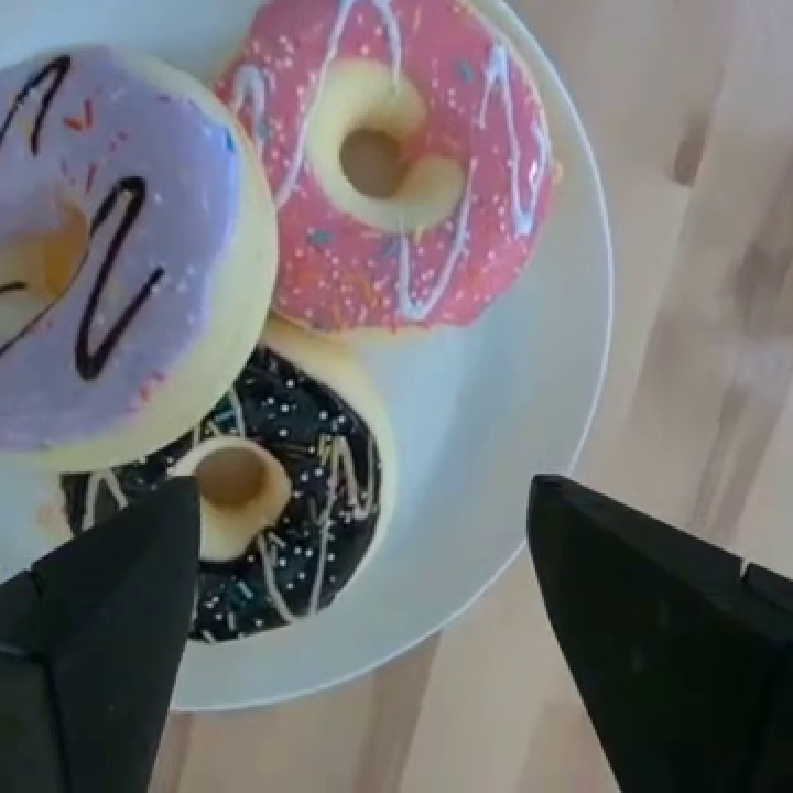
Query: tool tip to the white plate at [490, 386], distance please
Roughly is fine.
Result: 10 cm.
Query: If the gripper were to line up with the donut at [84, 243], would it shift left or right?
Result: Left.
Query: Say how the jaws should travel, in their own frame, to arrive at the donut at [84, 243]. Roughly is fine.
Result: 5 cm to the left; 4 cm up; 3 cm forward.
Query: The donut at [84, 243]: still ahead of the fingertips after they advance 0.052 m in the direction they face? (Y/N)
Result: N.
